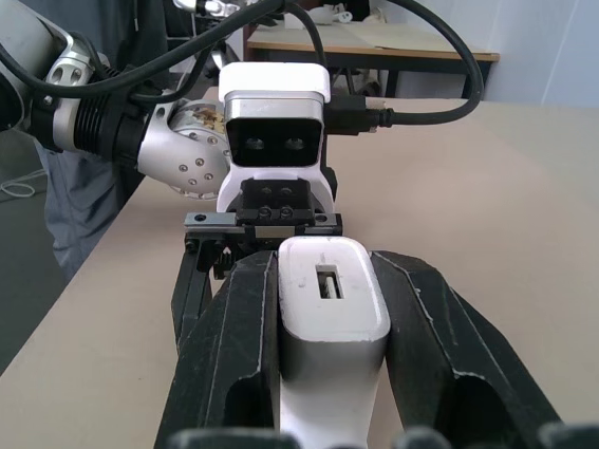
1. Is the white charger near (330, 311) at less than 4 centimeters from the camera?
no
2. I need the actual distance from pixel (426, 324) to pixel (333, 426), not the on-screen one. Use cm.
approx 4.2 centimeters
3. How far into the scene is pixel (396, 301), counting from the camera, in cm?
Maybe 8.0 centimeters.
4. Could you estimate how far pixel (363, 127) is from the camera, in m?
The depth is 0.196 meters.
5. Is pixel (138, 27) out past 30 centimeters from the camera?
yes
